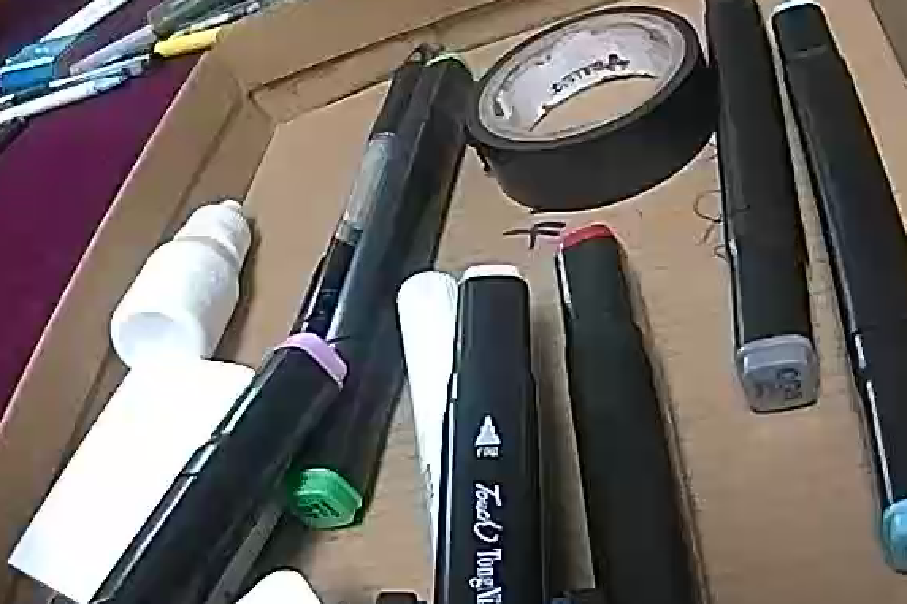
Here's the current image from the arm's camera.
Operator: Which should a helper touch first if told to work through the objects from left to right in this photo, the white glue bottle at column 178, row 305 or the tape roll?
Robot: The white glue bottle.
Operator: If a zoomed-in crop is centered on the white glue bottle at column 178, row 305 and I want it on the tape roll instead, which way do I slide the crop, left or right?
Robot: Right.
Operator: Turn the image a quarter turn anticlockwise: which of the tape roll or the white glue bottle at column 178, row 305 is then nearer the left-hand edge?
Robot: The tape roll.
